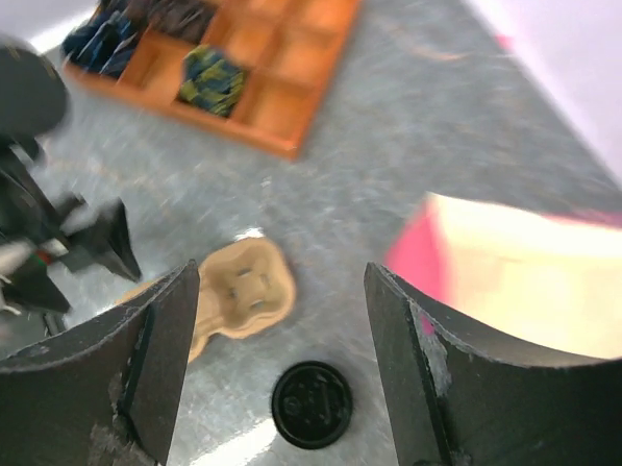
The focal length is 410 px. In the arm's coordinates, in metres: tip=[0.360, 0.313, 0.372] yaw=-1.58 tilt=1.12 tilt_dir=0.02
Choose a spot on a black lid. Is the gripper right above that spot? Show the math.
Black lid: at (313, 400)
Spot straight below the gripper: (301, 307)
Offset right in the image ≈ 0.012 m
Offset up in the image ≈ -0.104 m
Image right, in the arm's axes = (cos(yaw), sin(yaw)) = (cos(-1.58), sin(-1.58)) = (-0.009, -1.000)
Image up, in the arm's axes = (-sin(yaw), cos(yaw)) = (1.000, -0.009)
Move = offset right × image right + offset up × image up = 0.012 × (-0.009, -1.000) + (-0.104) × (1.000, -0.009) = (-0.104, -0.011) m
Target = tip + move = (0.360, 0.313) + (-0.104, -0.011) = (0.256, 0.302) m
Distance to move = √((-0.104)² + (-0.011)²) = 0.105 m
Lined up (within 0.02 m)? 0.105 ≥ 0.02, so no
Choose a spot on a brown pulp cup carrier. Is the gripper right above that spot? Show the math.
Brown pulp cup carrier: at (248, 286)
Spot straight below the gripper: (301, 307)
Offset right in the image ≈ -0.066 m
Offset up in the image ≈ 0.026 m
Image right, in the arm's axes = (cos(yaw), sin(yaw)) = (cos(-1.58), sin(-1.58)) = (-0.009, -1.000)
Image up, in the arm's axes = (-sin(yaw), cos(yaw)) = (1.000, -0.009)
Move = offset right × image right + offset up × image up = -0.066 × (-0.009, -1.000) + 0.026 × (1.000, -0.009) = (0.027, 0.066) m
Target = tip + move = (0.360, 0.313) + (0.027, 0.066) = (0.387, 0.379) m
Distance to move = √(0.027² + 0.066²) = 0.071 m
Lined up (within 0.02 m)? 0.071 ≥ 0.02, so no
